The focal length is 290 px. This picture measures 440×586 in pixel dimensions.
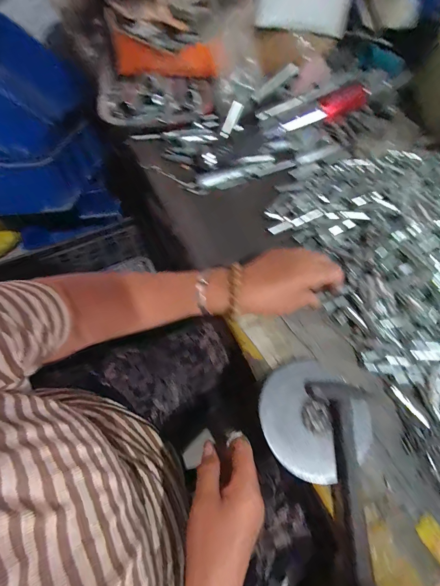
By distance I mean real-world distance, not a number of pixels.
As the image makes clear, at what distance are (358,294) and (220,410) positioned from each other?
0.302 m

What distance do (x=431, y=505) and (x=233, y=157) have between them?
518mm

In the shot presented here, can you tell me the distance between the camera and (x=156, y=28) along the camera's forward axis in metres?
0.418

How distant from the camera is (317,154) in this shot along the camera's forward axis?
48.3 cm

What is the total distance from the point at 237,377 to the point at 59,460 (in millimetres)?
322

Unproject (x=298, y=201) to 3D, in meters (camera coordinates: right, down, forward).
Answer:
(0.123, -0.143, 0.447)

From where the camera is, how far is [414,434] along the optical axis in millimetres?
326

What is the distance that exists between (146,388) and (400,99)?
716 millimetres

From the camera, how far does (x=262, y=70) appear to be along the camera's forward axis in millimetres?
518

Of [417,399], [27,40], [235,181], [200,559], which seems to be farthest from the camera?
[27,40]

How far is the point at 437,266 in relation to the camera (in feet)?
1.157

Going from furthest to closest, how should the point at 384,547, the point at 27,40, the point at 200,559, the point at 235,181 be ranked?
the point at 27,40
the point at 235,181
the point at 384,547
the point at 200,559

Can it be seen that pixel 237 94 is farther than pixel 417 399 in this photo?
Yes

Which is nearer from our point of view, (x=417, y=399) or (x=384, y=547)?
(x=384, y=547)

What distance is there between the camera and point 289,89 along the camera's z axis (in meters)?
0.490

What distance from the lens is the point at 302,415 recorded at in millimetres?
329

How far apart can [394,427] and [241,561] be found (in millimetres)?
213

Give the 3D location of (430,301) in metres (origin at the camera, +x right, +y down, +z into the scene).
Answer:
(0.257, 0.010, 0.348)

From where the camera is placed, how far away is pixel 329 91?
1.500 feet

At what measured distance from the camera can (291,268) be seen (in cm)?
34.4

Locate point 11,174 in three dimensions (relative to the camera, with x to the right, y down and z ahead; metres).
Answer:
(-0.517, -0.295, 0.706)

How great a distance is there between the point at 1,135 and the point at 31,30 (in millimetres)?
309
